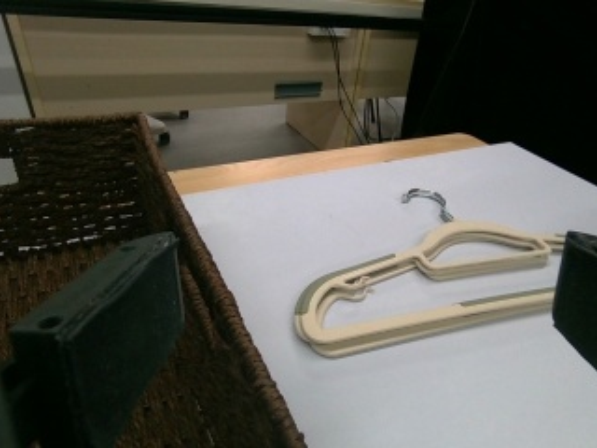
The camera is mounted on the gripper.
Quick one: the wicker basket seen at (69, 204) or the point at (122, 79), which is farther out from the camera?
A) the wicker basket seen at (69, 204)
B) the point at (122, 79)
B
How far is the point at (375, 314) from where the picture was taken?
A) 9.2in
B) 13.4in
B
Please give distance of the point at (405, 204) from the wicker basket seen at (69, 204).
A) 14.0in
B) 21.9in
A
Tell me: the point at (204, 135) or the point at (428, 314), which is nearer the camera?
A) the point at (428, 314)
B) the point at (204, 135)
A
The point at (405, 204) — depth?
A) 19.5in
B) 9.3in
A
